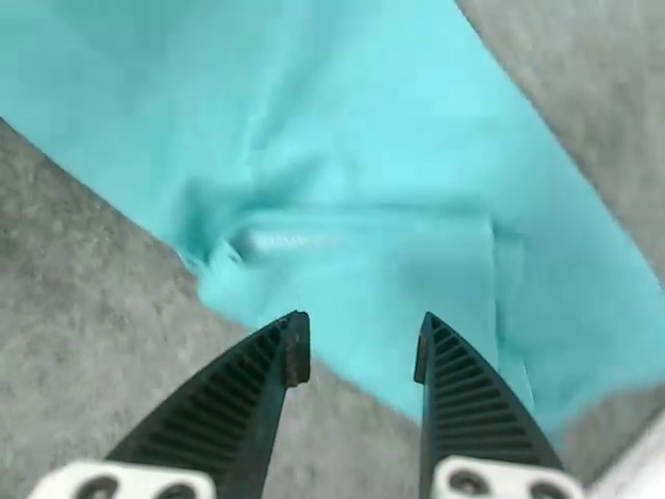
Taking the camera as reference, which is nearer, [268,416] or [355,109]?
[268,416]

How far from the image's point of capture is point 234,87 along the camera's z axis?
19.0 cm

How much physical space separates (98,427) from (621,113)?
26.7 centimetres

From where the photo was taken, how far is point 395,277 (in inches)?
8.13

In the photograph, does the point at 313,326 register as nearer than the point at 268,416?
No

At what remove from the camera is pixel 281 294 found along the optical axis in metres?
0.206

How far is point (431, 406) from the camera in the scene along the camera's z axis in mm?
95

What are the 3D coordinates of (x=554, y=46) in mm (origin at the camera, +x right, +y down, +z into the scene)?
(92, -81, 193)

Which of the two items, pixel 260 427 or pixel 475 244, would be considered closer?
pixel 260 427

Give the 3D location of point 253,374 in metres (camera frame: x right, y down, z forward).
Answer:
(-0.017, 0.029, 0.105)

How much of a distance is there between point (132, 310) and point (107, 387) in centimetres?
3.8

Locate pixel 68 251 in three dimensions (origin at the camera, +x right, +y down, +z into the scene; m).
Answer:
(-0.108, 0.003, 0.197)

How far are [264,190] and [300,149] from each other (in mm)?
23

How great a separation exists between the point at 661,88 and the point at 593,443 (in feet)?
0.556

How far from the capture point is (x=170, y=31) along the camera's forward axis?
7.33 inches

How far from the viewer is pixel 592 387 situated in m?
0.225

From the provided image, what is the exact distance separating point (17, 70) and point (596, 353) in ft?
0.906

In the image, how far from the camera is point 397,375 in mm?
219

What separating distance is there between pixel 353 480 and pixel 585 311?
13.5 cm

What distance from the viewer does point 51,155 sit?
0.620 ft

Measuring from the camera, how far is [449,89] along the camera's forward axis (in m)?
0.194
